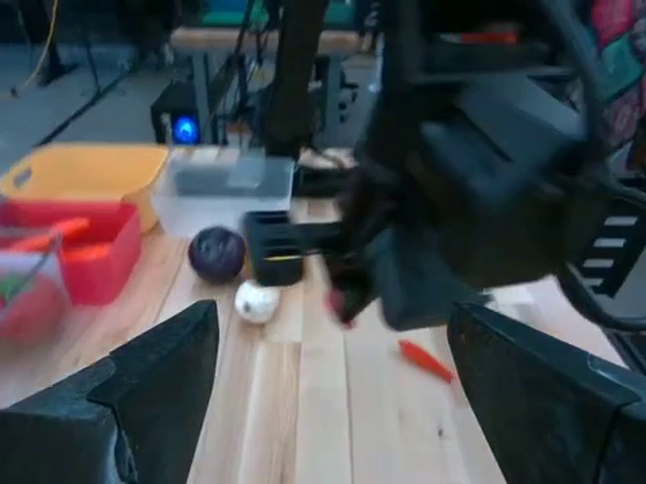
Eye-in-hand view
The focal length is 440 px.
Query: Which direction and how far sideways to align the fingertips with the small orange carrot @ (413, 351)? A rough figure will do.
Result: 11 centimeters right
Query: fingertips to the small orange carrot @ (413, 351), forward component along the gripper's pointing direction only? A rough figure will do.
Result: approximately 27 centimeters
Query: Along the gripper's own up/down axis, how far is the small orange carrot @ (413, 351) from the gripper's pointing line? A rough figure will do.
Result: 19 centimeters down
